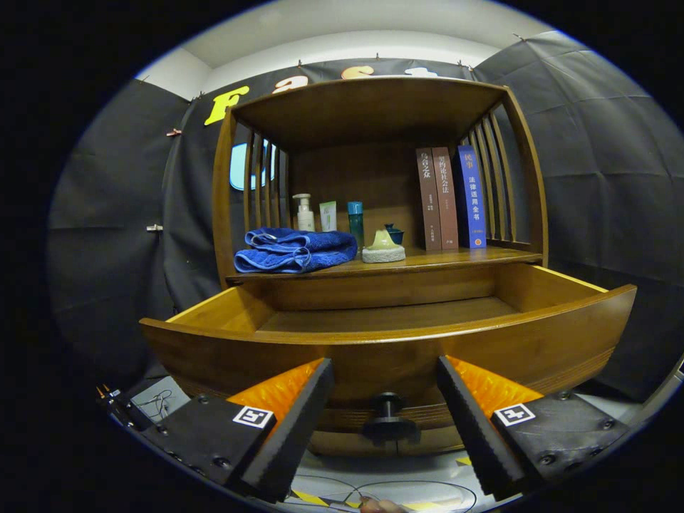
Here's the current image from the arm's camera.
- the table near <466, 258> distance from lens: 12.7 in
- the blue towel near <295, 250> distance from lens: 13.9 in
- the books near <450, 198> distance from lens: 17.5 in
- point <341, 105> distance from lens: 15.2 in
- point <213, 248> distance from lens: 43.3 in
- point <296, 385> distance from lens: 4.2 in
